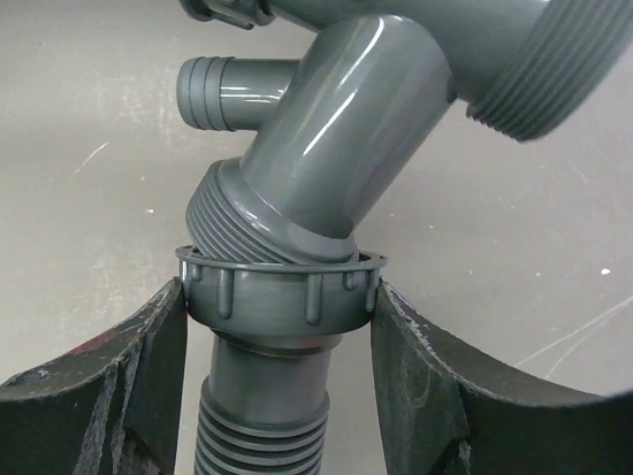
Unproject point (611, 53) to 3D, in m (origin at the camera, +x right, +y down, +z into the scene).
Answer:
(0.061, -0.038, 0.094)

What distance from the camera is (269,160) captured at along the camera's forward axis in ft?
0.411

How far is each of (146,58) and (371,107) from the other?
0.233 meters

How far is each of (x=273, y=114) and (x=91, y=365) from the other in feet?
0.272

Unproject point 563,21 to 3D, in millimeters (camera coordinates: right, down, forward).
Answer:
(51, -45, 94)

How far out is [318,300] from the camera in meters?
0.122

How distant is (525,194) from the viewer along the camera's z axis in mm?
321

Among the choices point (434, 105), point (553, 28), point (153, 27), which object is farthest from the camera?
point (153, 27)

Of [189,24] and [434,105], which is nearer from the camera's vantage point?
[434,105]

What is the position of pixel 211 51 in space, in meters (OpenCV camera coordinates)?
(-0.071, -0.125, 0.298)

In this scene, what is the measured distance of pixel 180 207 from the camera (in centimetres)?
27.6

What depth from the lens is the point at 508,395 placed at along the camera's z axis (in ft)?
0.220

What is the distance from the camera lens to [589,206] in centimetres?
32.9

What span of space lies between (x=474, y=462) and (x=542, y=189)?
0.300 meters

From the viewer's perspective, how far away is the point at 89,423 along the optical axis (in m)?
0.061

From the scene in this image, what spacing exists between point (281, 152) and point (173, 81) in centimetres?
20.3

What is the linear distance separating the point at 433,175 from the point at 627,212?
0.150 metres

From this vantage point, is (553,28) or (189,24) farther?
(189,24)

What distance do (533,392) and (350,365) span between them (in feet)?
0.710

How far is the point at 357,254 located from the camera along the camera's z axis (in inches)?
5.66

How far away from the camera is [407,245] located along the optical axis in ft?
0.980

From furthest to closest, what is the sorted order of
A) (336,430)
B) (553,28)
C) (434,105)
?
(336,430), (434,105), (553,28)
